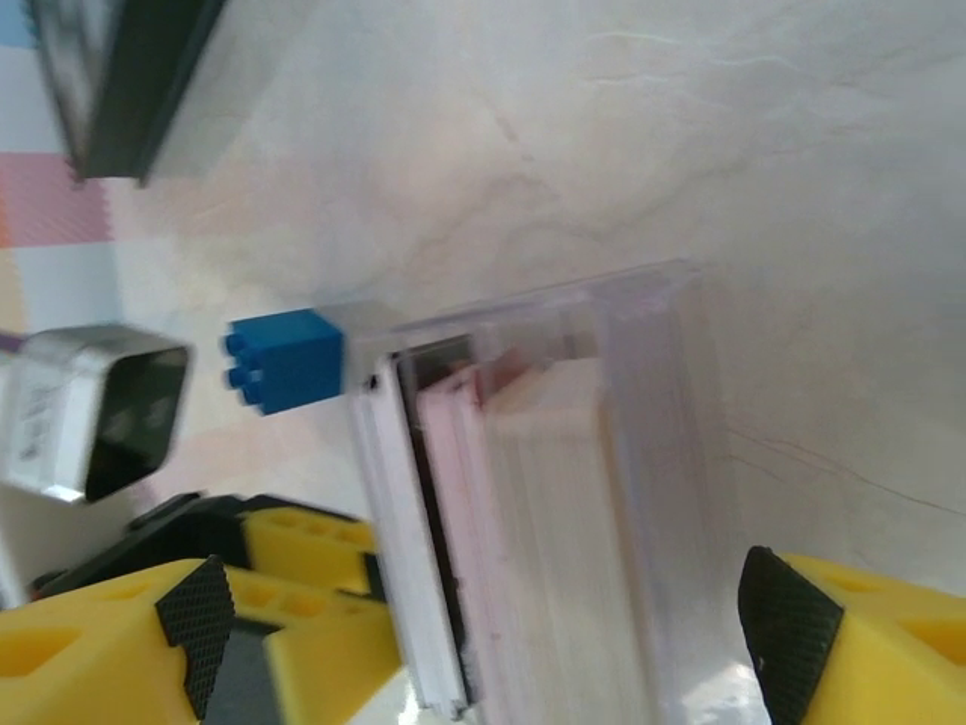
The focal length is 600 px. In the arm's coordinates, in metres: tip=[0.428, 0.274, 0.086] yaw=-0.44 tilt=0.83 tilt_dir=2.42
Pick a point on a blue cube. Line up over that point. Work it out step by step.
Blue cube: at (286, 360)
Where the gripper would land: (541, 555)
Error right in the picture ~ -0.169 m
Error up in the picture ~ 0.000 m
Picture right, in the arm's axes = (cos(yaw), sin(yaw)) = (cos(-0.44), sin(-0.44)) = (0.905, -0.426)
Picture up, in the arm's axes = (-sin(yaw), cos(yaw)) = (0.426, 0.905)
Move = error right * picture right + error up * picture up = -0.169 * (0.905, -0.426) + 0.000 * (0.426, 0.905) = (-0.153, 0.072) m
Target = tip + move = (0.428, 0.274) + (-0.153, 0.072) = (0.275, 0.346) m
Length of the move = sqrt((-0.153)**2 + 0.072**2) = 0.169 m
Lined up before the move (within 0.02 m)? 0.169 >= 0.02, so no
